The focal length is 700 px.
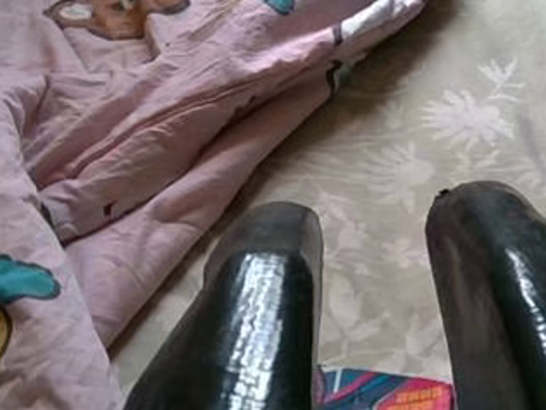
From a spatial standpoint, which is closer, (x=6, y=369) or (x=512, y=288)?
(x=512, y=288)

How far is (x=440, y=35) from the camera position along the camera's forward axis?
0.783m

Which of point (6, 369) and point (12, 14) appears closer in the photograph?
point (6, 369)

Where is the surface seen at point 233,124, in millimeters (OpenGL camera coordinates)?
(-35, 72, -627)

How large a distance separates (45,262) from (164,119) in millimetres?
190

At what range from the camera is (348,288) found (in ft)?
1.704

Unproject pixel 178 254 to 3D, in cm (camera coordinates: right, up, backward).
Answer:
(-7.2, -3.8, -54.7)

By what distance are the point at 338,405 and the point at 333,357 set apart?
0.144 ft

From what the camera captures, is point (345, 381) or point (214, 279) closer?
point (214, 279)

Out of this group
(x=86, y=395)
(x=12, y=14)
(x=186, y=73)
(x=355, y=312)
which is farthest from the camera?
(x=12, y=14)

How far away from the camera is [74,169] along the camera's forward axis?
58.1cm

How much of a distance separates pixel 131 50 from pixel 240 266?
2.464 feet

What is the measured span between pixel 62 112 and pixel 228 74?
146mm

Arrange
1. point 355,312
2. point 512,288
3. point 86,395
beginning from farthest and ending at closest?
1. point 355,312
2. point 86,395
3. point 512,288

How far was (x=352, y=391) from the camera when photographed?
44.2 cm

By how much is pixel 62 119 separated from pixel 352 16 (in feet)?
1.051

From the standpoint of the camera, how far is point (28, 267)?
17.01 inches

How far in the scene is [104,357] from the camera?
1.343ft

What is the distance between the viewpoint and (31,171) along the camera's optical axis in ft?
1.857

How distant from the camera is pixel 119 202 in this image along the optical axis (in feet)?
1.867

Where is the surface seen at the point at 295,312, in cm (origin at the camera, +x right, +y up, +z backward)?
(0.2, -1.0, -6.8)

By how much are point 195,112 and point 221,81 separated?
0.121ft

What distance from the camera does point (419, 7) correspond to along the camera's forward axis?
2.519 feet
